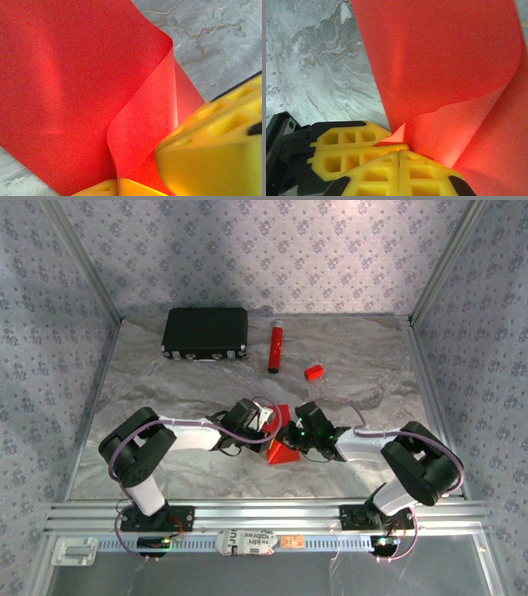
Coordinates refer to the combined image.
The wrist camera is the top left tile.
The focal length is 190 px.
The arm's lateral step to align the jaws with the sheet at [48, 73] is 31 mm to the left.
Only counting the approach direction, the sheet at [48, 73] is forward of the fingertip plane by 16 mm.
